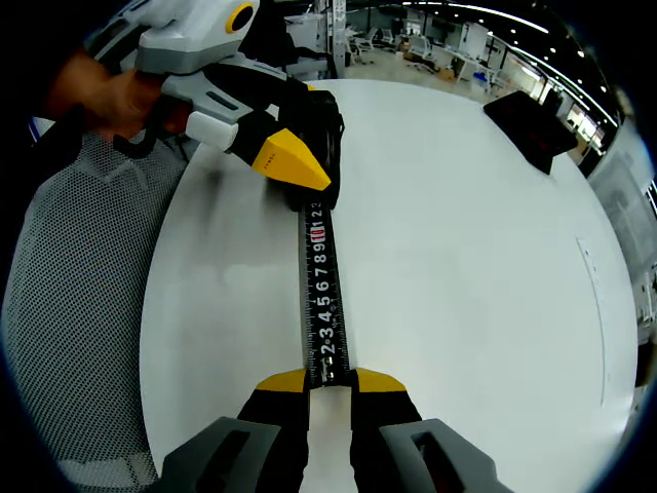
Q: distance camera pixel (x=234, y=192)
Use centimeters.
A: About 19.5 centimeters
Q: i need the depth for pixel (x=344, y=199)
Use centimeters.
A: About 18.6 centimeters
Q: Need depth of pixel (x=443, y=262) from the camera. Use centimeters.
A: About 15.8 centimeters
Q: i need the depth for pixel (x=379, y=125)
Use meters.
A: About 0.243 meters
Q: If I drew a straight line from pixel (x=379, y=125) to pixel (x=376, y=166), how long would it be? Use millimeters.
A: About 92 millimeters
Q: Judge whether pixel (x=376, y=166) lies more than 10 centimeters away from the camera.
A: Yes
